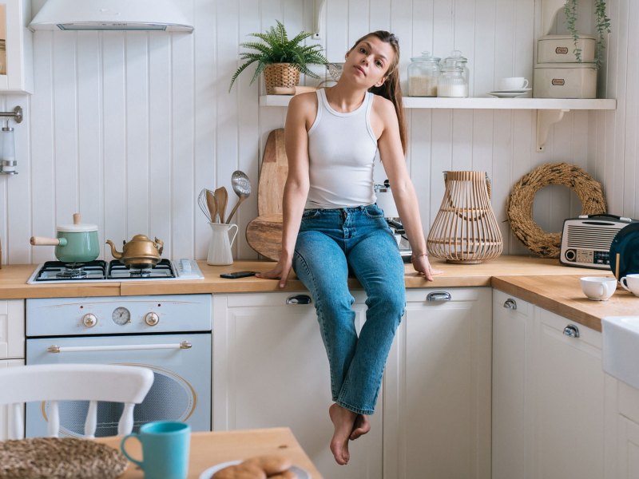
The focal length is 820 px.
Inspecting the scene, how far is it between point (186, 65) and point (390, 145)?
838 mm

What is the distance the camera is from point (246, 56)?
9.50ft

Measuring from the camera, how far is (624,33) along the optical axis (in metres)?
2.94

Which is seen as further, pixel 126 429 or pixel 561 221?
pixel 561 221

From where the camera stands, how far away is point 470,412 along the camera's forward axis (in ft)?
8.72

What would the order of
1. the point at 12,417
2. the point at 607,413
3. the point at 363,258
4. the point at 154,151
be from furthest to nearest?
the point at 154,151, the point at 363,258, the point at 607,413, the point at 12,417

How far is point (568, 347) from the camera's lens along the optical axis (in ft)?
7.00

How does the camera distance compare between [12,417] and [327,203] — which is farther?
[327,203]

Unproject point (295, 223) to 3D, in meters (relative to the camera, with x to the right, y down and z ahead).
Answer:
(-0.07, -0.05, 2.49)

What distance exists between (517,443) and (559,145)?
49.8 inches

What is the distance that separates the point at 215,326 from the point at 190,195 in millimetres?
664

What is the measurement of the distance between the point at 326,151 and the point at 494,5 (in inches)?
41.7

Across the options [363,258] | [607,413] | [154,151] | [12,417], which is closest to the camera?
[12,417]

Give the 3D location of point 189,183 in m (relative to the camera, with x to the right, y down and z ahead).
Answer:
(-0.47, -0.20, 2.97)

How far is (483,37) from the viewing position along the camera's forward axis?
3.11m

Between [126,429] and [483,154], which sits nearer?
[126,429]

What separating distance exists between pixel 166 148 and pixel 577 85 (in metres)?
1.52

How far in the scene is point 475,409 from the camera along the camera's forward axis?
8.72 feet

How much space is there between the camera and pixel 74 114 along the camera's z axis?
113 inches

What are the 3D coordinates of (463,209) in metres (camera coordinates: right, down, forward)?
(0.51, -0.11, 2.88)

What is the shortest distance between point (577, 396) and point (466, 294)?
62 cm

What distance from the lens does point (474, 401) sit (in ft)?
8.71

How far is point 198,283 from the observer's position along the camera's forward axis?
2447 millimetres
